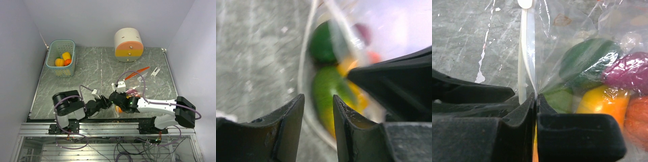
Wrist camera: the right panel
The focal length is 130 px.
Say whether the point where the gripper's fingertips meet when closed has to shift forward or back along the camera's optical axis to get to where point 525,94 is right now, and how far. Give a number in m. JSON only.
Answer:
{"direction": "forward", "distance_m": 0.076}

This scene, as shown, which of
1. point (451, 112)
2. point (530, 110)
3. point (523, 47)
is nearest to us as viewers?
point (530, 110)

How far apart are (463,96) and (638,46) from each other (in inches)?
10.63

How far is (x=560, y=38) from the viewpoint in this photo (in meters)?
0.230

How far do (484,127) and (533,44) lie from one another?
0.208 meters

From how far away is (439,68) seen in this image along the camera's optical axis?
0.229m

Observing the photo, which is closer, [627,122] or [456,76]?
[627,122]

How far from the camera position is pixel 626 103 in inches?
6.67

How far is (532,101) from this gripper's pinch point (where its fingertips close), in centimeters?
3.7

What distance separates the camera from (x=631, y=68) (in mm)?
161

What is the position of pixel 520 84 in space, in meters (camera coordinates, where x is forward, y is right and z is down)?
(0.225, -0.038, 0.008)

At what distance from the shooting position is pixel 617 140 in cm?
3.1

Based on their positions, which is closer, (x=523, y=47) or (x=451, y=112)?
(x=451, y=112)

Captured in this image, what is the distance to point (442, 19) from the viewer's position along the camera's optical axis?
232 millimetres

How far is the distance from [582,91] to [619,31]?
129 millimetres

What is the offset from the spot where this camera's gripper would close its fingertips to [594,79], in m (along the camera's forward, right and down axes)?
(0.024, 0.071, -0.018)

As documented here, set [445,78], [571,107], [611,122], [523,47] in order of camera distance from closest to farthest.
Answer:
[611,122], [445,78], [571,107], [523,47]

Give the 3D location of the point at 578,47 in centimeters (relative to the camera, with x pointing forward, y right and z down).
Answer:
(18.7, 5.0, -4.6)

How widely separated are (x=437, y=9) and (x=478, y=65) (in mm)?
124

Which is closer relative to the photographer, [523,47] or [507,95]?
[507,95]

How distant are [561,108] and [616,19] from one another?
7.13 inches

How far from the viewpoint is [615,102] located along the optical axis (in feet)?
0.549

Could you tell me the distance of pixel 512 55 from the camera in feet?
0.747

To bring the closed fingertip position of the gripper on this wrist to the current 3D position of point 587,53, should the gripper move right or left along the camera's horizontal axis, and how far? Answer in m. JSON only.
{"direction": "right", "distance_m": 0.064}

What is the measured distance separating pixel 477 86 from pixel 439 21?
16.0 cm

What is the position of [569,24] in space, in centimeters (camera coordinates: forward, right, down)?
(23.1, 4.8, -9.6)

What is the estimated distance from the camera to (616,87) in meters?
0.169
